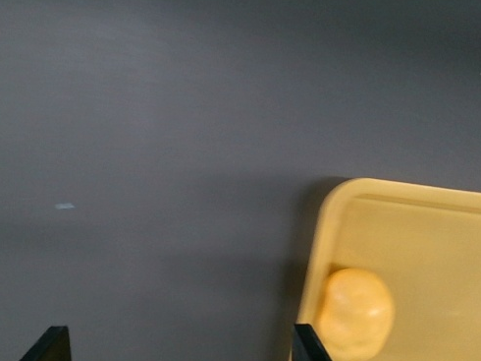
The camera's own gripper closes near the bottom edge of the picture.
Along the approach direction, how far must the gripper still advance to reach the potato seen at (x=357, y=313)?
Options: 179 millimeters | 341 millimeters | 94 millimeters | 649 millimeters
179 millimeters
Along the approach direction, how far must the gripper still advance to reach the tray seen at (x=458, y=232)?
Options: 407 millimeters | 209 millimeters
209 millimeters
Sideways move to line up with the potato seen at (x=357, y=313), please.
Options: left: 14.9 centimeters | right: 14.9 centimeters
right: 14.9 centimeters
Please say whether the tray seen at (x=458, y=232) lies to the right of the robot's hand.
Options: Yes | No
Yes
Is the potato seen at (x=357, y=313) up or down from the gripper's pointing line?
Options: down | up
down
